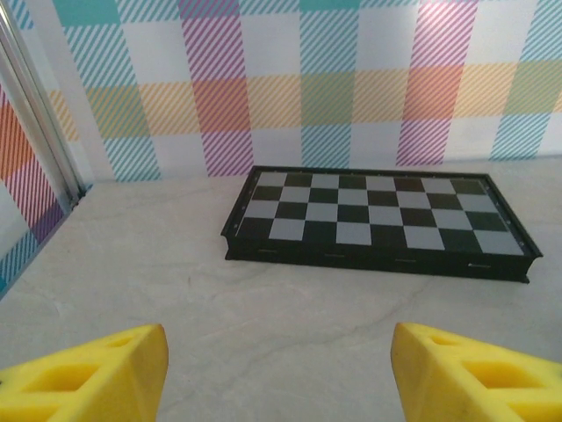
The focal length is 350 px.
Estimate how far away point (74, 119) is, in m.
0.583
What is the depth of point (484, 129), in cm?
60.9
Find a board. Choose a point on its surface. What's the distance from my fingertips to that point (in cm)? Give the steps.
Where the fingertips would meet: at (278, 342), depth: about 9.3 cm
Board: at (348, 219), depth: about 43.5 cm
Ahead = object depth - fingertip depth = 43.5 - 9.3 = 34.2 cm
Right of the fingertips: about 9.0 cm
Down from the fingertips: about -2.6 cm
Straight-line distance = sqrt(ahead^2 + right^2 + down^2) = sqrt(34.2^2 + 9.0^2 + (-2.6)^2) = 35.5 cm
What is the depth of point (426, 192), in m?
0.475
